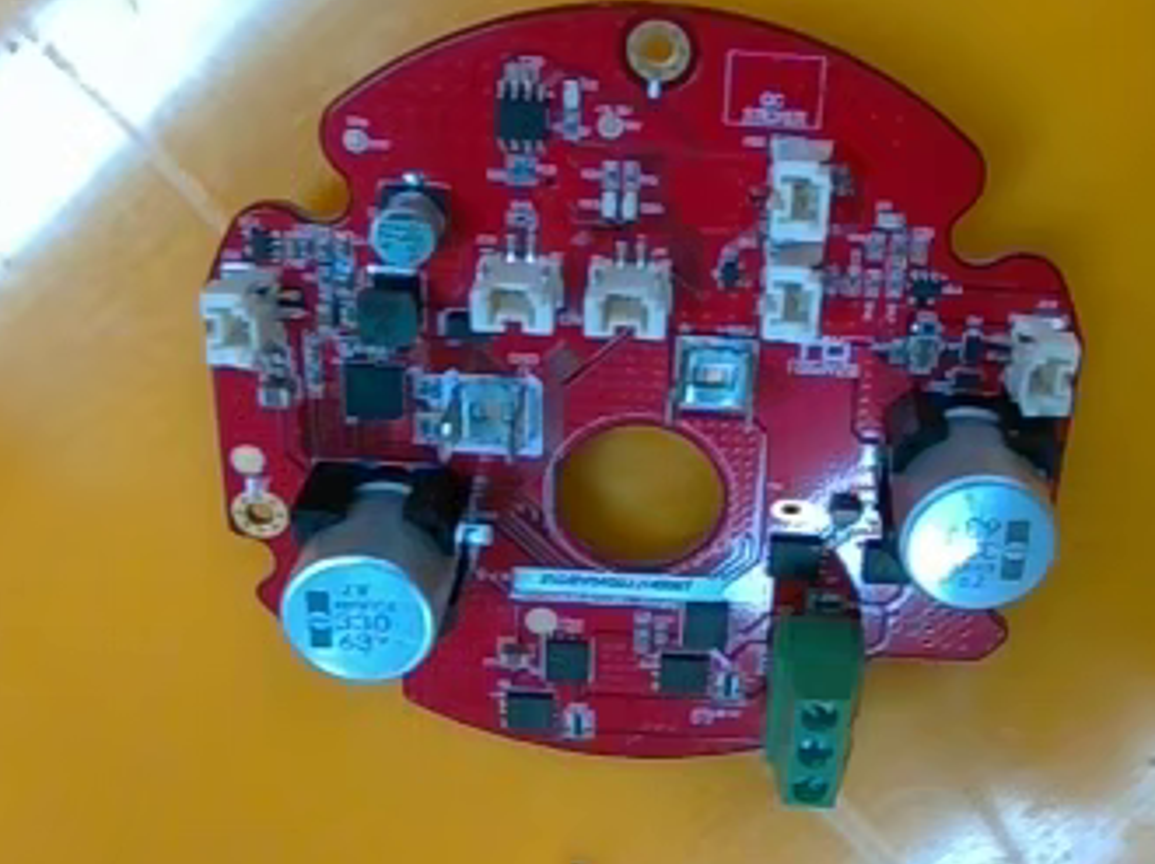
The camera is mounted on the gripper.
Give me the width of the silver cylinder at (x=372, y=596), please. Answer in centimetres.
Answer:
1.7 centimetres
What is the true 3D distance from the silver cylinder at (x=372, y=596) to the red circuit board at (x=558, y=145)?
(A) 4.8 centimetres (B) 7.6 centimetres
Answer:
(A)
